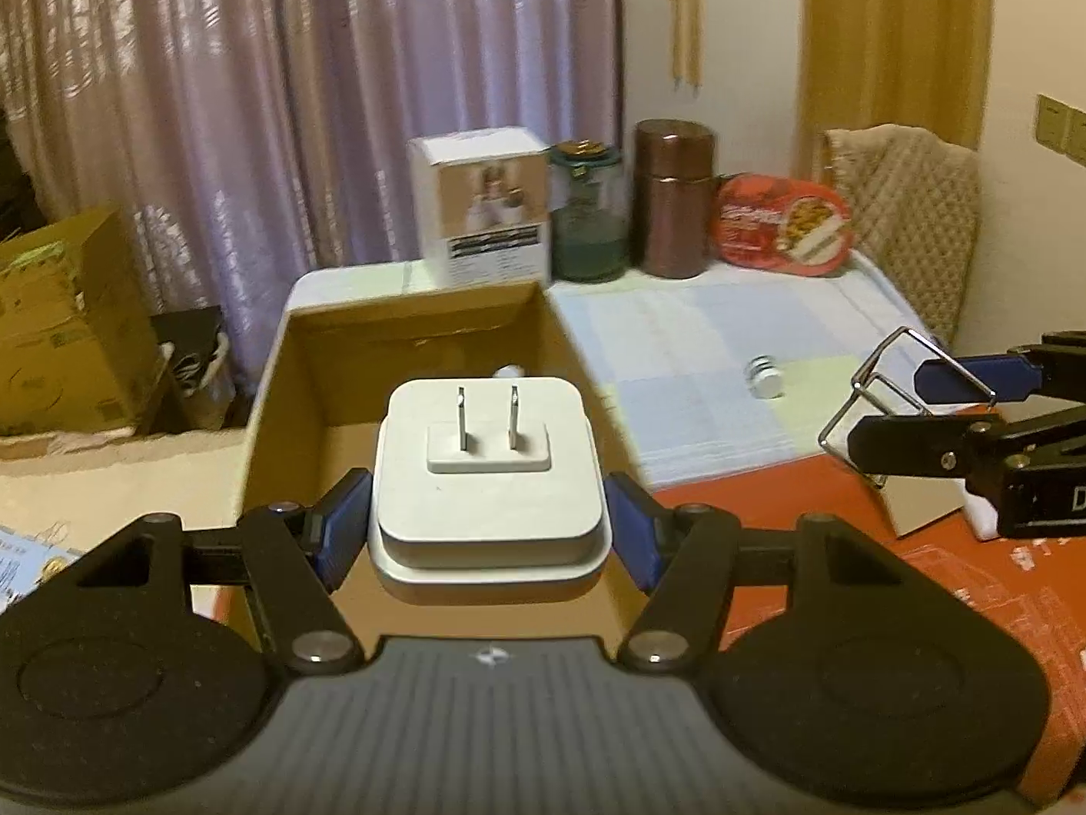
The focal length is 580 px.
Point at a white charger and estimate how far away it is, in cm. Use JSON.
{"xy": [486, 472], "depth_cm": 13.3}
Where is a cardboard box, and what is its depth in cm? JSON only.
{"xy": [477, 184], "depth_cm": 61.8}
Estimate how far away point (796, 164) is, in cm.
78.7
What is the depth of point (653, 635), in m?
0.063
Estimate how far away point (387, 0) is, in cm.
129.1
